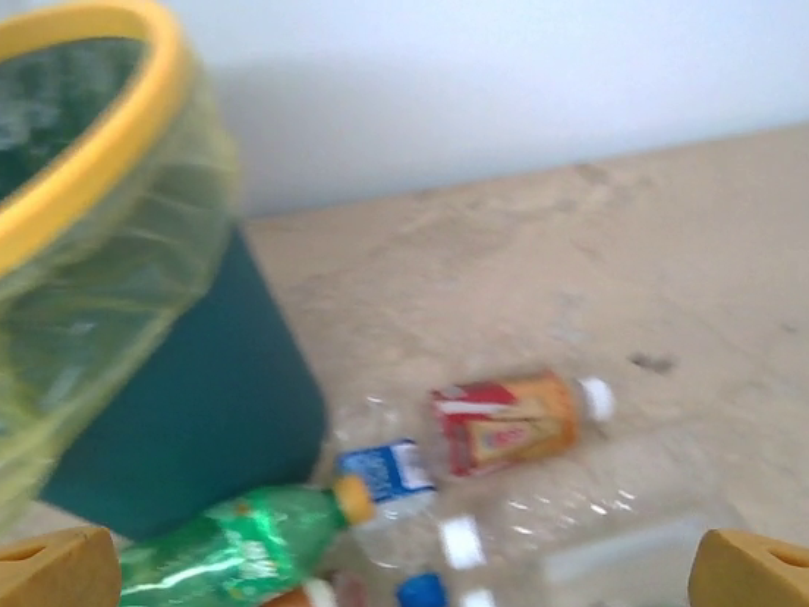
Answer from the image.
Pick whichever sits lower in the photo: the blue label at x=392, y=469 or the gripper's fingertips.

In the photo, the gripper's fingertips appear lower than the blue label at x=392, y=469.

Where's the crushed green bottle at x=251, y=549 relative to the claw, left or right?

From what I can see, left.

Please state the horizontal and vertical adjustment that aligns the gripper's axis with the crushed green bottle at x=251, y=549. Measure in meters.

The gripper should go 0.087 meters to the left and 0.175 meters down.

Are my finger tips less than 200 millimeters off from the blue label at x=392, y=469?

No

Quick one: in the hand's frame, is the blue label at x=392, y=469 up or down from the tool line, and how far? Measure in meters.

For the arm to point straight at the blue label at x=392, y=469, its up/down shift in the tool frame is 0.180 meters down.

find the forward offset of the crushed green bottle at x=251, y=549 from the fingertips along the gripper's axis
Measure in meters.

0.169 meters ahead.

